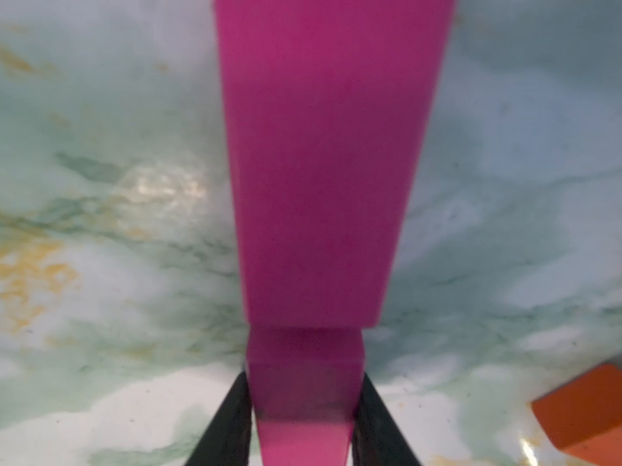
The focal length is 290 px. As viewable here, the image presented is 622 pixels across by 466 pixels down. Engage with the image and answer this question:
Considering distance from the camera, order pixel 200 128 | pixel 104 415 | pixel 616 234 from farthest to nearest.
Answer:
pixel 104 415, pixel 616 234, pixel 200 128

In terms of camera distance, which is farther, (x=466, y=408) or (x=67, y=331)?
(x=466, y=408)

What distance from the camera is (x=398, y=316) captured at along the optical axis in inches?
3.33

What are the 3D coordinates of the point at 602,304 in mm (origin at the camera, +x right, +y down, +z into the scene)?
(81, 19, 87)

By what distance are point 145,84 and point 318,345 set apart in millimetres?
64

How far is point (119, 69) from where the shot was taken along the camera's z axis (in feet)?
0.15

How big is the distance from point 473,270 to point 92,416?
5.44 inches

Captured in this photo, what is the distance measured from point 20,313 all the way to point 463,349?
13.0 cm

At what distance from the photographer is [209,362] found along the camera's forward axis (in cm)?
9.2

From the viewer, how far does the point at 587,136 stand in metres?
0.06

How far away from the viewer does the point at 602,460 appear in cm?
10.9

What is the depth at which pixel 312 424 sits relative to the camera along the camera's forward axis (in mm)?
84

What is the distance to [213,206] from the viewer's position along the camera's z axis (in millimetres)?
63

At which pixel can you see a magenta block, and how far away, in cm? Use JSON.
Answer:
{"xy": [303, 396], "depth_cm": 7.7}

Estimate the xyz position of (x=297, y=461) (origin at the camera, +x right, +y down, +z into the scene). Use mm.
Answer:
(-5, 69, 95)

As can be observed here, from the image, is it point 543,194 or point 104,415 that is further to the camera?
point 104,415

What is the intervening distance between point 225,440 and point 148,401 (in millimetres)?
54

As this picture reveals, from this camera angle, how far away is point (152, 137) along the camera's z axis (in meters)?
0.05
